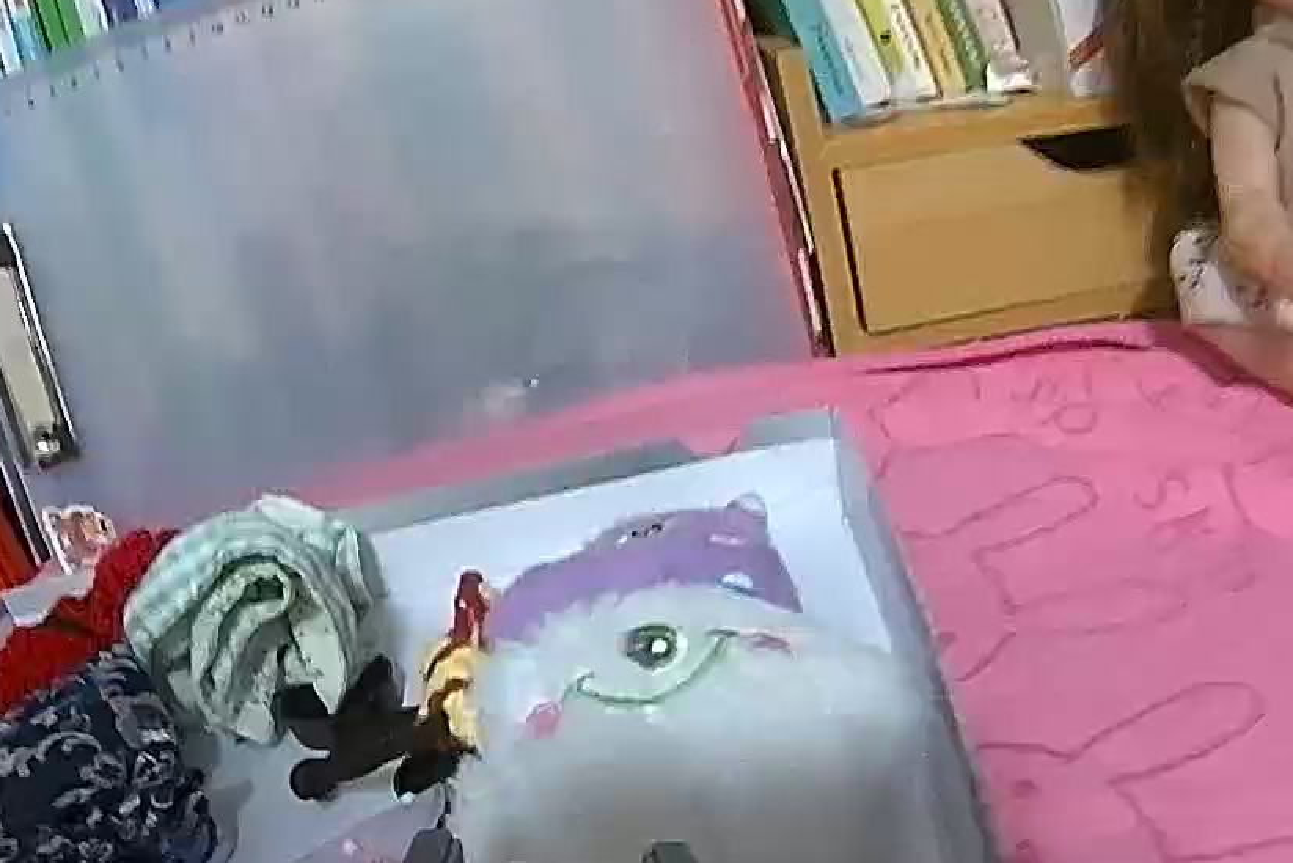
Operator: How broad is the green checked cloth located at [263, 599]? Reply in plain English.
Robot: About 0.061 m across.
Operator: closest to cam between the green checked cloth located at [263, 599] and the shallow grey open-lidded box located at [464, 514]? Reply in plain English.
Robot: The green checked cloth, it seems.
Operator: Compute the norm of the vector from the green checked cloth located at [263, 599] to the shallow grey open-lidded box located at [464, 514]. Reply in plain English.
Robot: ~0.089 m
